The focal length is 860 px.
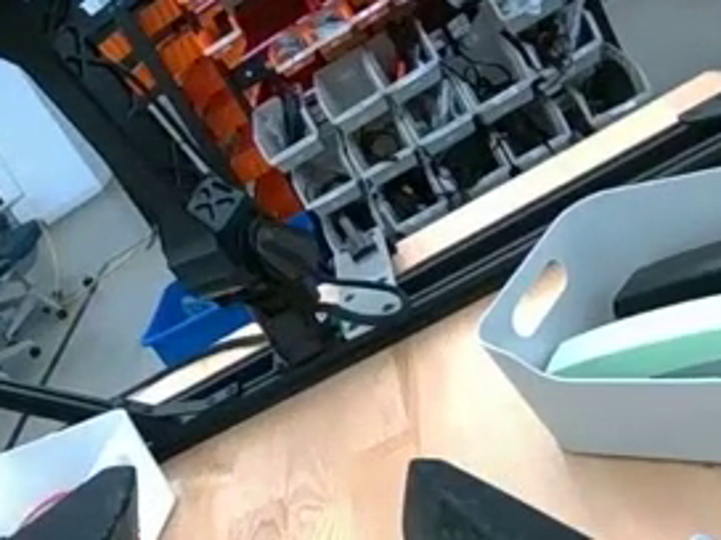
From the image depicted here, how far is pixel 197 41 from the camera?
2.380 m

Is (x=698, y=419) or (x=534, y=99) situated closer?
(x=698, y=419)

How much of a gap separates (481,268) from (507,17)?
1.659 meters

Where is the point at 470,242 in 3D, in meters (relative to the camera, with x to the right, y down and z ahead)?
(0.082, -0.020, 0.718)

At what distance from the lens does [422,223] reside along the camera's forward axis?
241.8 cm

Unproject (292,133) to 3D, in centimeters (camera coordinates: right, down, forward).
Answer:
(-19.1, -36.2, 235.5)

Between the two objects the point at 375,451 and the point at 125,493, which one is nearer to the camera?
the point at 125,493

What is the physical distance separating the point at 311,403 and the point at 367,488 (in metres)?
0.145

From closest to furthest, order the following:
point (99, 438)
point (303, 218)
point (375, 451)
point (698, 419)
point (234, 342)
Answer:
point (698, 419), point (375, 451), point (99, 438), point (234, 342), point (303, 218)

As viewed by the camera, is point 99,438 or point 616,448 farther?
point 99,438

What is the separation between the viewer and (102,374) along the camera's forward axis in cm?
331.6

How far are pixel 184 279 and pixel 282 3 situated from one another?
1814 mm

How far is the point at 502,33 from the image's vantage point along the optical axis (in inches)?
88.50

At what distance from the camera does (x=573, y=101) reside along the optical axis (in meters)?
2.284

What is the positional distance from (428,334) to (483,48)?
1745mm

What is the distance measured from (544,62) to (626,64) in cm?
20.2

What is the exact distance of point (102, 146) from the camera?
594 millimetres

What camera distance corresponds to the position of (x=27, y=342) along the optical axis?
4441 millimetres

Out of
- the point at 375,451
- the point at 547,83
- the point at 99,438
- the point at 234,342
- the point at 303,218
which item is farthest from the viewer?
the point at 303,218

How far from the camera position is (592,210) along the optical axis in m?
0.530

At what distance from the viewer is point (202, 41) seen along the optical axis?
237.8cm

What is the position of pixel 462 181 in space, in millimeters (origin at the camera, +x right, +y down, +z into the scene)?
(249, -225, 2369)

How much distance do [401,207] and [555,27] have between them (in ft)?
1.853
